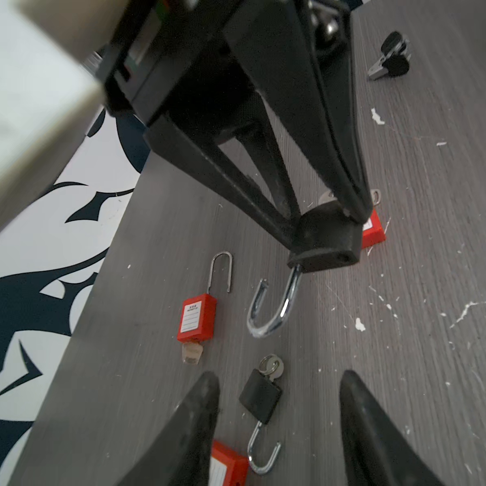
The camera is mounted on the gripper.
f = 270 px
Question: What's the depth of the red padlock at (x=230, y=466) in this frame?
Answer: 21.5 centimeters.

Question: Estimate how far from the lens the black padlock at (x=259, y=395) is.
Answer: 23.7 centimeters.

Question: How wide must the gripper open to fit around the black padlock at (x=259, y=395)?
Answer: 3.2 centimeters.

